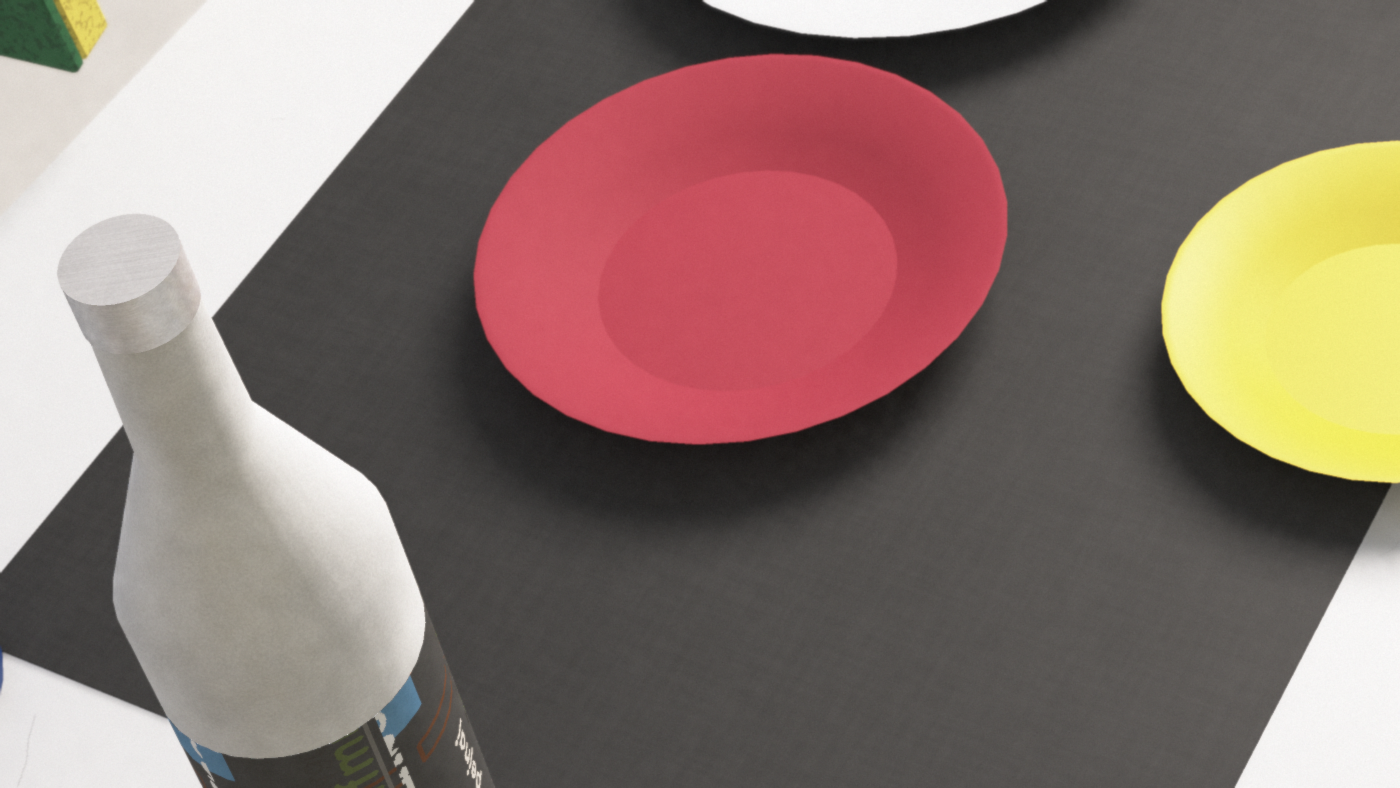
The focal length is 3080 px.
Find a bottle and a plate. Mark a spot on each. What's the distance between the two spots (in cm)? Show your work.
Bottle: at (255, 556), depth ≈ 77.4 cm
Plate: at (740, 249), depth ≈ 111.6 cm
Gap across the image ≈ 15.7 cm
Depth gap = 111.6 − 77.4 = 34.2 cm
Total distance = √(gap across the image² + depth gap²) = √(15.7² + 34.2²) = 37.6 cm
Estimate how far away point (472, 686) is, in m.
1.009
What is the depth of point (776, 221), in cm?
112.2
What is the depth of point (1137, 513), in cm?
101.0
